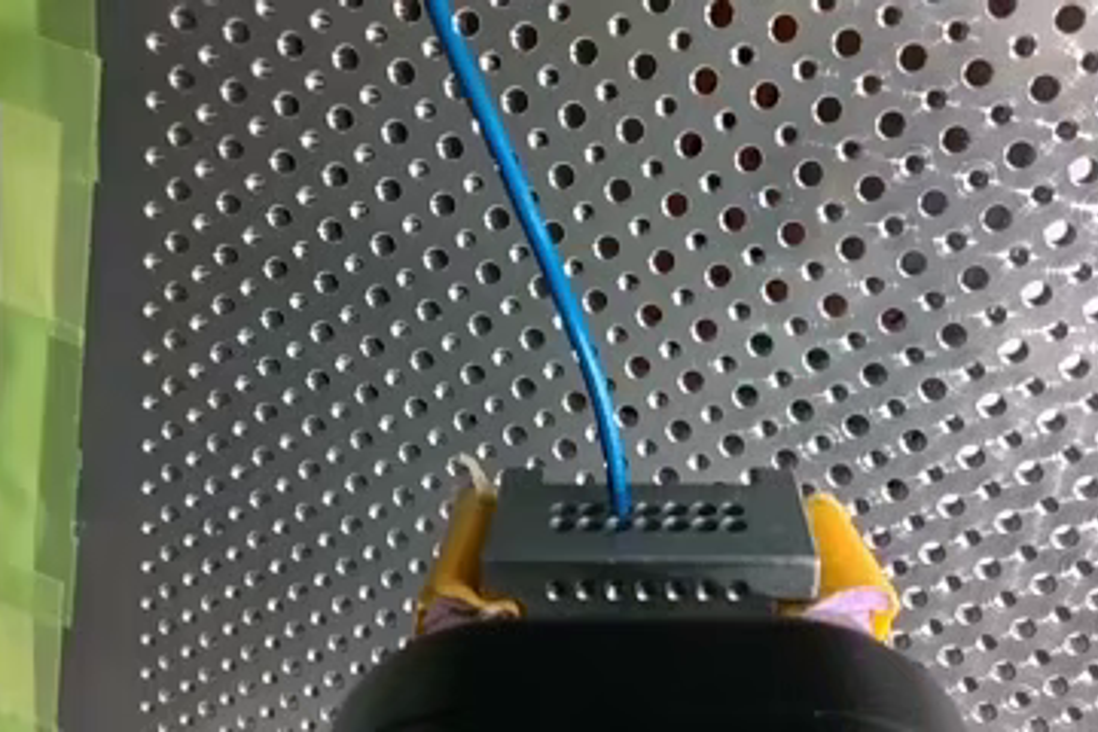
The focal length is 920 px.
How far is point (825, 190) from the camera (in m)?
0.299
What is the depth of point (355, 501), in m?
0.375
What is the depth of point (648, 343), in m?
0.328
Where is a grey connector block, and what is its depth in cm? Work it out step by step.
Pixel: (709, 553)
Endpoints: (486, 544), (812, 544)
Apparent size = 812 - 486 = 326 px
True size: about 4.0 cm
Depth = focal length * true size / apparent size = 920 * 4.0 / 326 = 11.3 cm
